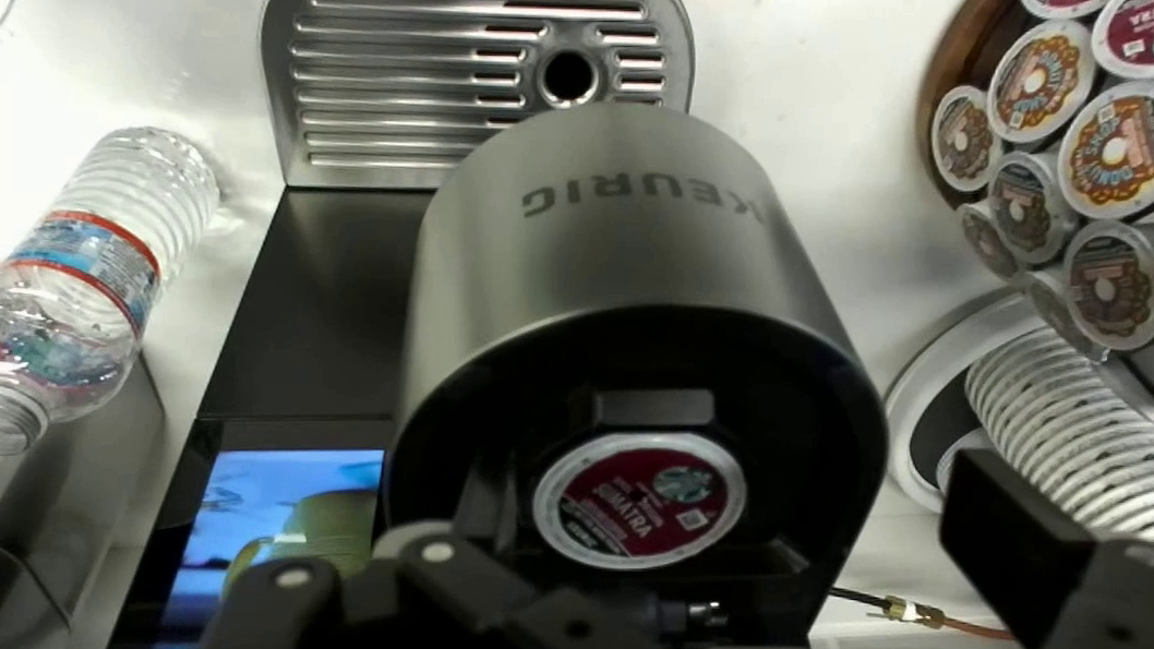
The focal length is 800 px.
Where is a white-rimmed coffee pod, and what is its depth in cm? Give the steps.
Location: (640, 500)
Endpoints: (531, 501), (745, 501)
Size in pixels = 745 - 531 = 214 px
Physical size ≈ 5.1 cm
Depth = focal length * physical size / size in pixels = 800 * 5.1 / 214 = 19.1 cm
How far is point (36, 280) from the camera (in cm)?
30.8
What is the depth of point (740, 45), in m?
0.407
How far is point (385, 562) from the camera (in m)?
0.120
